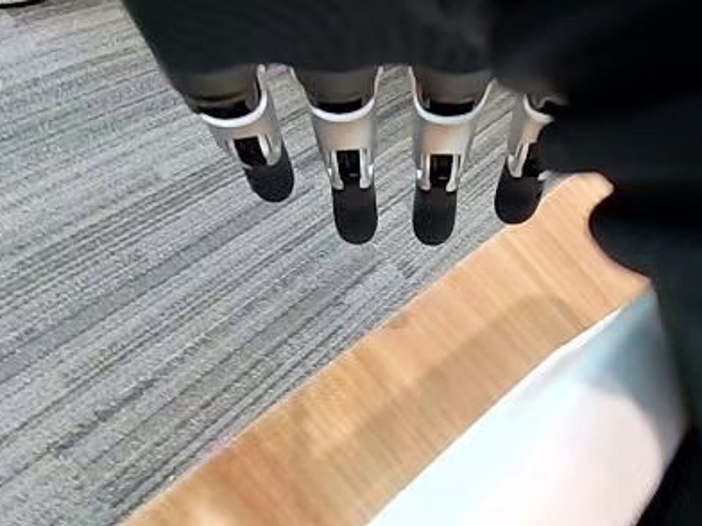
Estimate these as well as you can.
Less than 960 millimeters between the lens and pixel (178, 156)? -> yes
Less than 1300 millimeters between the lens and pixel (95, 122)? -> yes
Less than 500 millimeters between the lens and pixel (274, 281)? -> no
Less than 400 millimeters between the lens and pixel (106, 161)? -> no
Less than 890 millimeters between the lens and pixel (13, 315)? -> yes
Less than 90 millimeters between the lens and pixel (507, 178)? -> no
